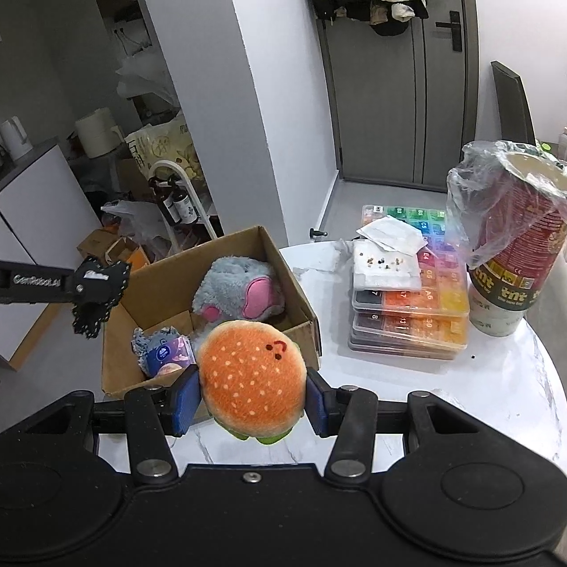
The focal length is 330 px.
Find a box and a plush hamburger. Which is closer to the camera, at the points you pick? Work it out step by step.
Box: pixel (159, 293), depth ≈ 40.1 cm
Plush hamburger: pixel (251, 369), depth ≈ 12.5 cm
Depths: 12.5 < 40.1
Closer to the camera: plush hamburger
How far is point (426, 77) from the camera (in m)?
1.197
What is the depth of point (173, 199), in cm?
110.1
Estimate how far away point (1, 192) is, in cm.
116.7
